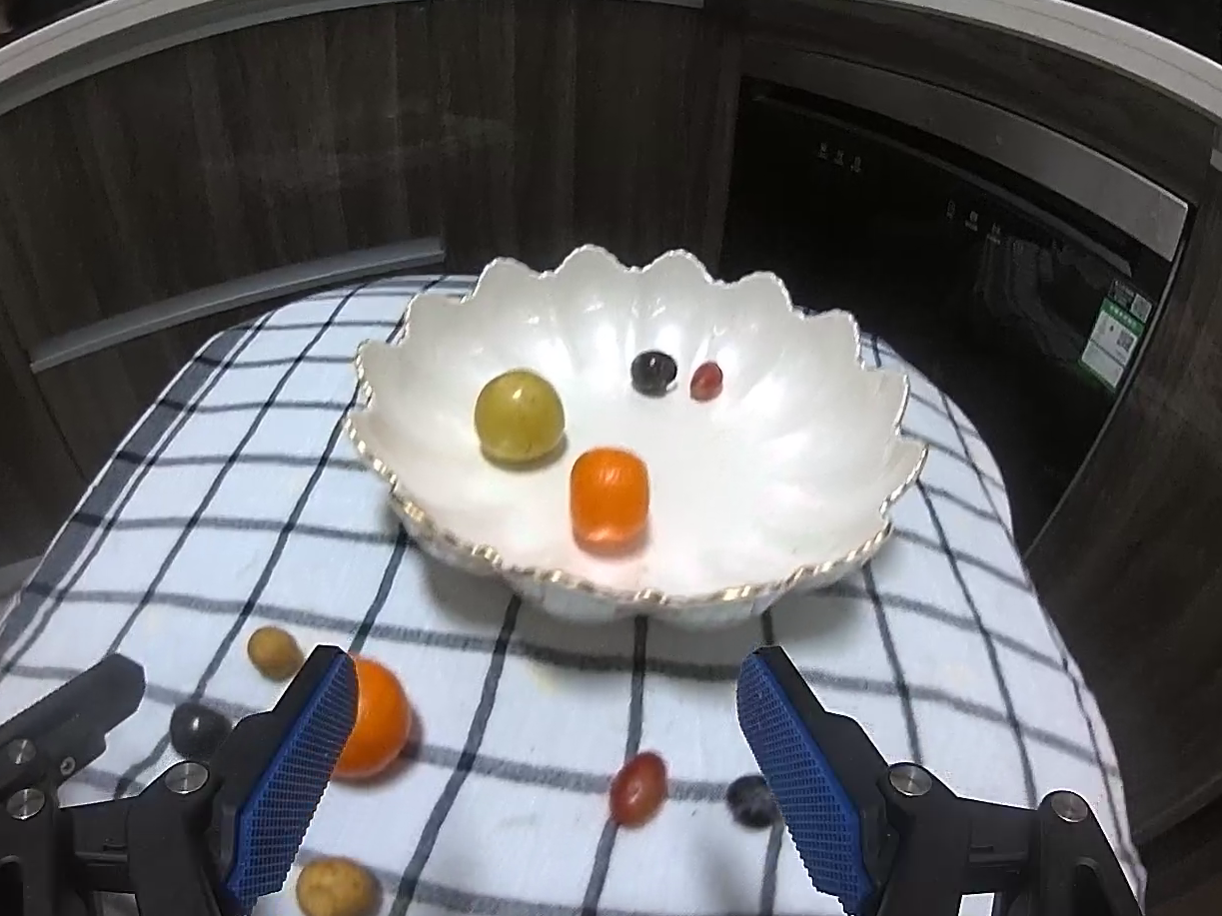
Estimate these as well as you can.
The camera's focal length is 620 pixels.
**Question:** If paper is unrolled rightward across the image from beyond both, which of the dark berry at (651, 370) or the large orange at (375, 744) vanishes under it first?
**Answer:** the large orange

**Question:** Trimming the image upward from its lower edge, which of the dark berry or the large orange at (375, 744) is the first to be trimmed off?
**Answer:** the large orange

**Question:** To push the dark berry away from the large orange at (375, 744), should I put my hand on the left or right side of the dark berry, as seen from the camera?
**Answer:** left

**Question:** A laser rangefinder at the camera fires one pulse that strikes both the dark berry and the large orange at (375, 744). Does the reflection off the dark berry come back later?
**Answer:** yes

